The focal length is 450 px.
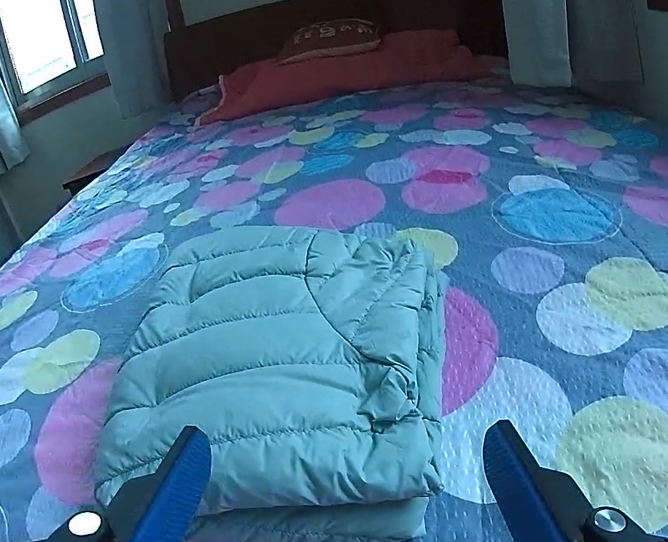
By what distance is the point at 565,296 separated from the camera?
377 millimetres

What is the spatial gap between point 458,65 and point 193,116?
969 millimetres

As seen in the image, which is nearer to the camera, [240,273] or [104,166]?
[240,273]

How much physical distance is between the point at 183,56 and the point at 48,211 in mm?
1216

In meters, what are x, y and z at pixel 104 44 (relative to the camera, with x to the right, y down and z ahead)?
(-0.943, -0.958, 1.505)

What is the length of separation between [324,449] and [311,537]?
0.208 ft

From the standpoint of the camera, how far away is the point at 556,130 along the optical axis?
0.78m

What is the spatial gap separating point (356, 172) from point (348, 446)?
0.56 metres

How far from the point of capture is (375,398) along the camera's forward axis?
24.7 cm

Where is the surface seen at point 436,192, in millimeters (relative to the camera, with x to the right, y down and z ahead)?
(140, -110, 604)

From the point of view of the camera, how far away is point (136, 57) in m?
1.58

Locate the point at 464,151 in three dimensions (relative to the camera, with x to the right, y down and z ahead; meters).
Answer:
(0.217, -0.203, 0.712)

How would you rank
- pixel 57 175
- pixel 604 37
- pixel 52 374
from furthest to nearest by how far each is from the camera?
pixel 57 175
pixel 604 37
pixel 52 374

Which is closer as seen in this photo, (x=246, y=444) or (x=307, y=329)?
(x=246, y=444)

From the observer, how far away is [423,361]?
0.917 ft

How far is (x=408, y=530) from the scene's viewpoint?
0.711ft

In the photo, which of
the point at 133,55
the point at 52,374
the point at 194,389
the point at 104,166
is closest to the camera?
the point at 194,389

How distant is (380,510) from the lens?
21.9cm

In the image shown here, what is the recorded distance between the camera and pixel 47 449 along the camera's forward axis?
0.32 m

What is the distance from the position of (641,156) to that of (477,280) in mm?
481

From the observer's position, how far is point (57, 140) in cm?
197.5

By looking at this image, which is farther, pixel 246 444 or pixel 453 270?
pixel 453 270

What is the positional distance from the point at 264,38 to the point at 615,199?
162.5 centimetres
